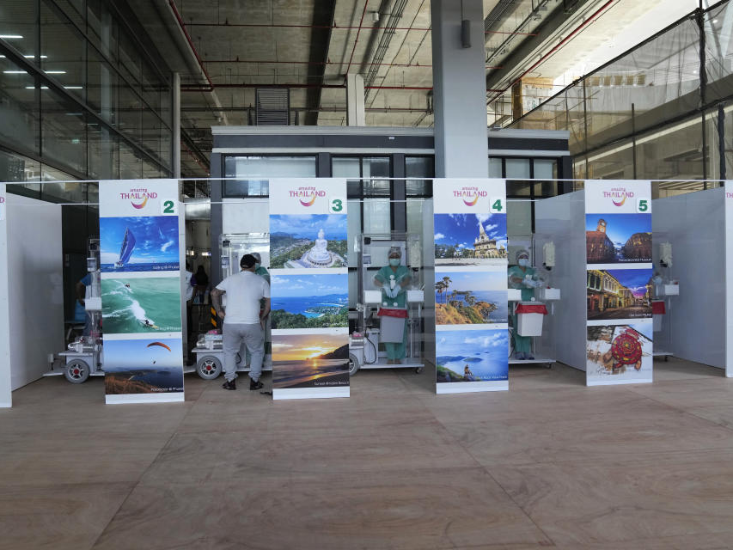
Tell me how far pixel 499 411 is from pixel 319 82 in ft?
46.5

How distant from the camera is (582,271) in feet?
22.6

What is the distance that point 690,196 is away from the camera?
299 inches

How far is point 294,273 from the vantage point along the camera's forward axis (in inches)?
236

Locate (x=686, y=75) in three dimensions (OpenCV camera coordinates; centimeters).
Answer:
(681, -426, 1151)

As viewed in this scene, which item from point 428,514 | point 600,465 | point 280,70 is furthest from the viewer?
point 280,70

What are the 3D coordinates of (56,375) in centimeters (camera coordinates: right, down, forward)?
(-426, 138, 725)

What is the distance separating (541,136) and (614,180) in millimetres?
4796

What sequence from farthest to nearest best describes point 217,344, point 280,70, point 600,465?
point 280,70, point 217,344, point 600,465

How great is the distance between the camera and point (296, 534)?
2.97 metres

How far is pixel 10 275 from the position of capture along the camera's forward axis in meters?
6.28

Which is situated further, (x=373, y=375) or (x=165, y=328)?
(x=373, y=375)

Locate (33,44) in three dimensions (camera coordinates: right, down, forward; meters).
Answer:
(-5.36, -3.71, 8.48)

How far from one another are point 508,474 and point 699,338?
5343mm

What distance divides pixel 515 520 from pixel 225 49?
46.6ft

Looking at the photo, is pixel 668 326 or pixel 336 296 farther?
pixel 668 326

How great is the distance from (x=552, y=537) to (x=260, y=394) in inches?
158

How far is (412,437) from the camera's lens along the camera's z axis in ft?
15.1

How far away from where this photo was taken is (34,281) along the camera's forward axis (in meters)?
6.89

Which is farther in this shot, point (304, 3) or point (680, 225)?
point (304, 3)

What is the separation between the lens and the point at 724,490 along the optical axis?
3495 millimetres

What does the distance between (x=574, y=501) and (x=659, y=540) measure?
54cm

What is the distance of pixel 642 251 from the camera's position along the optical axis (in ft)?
21.9
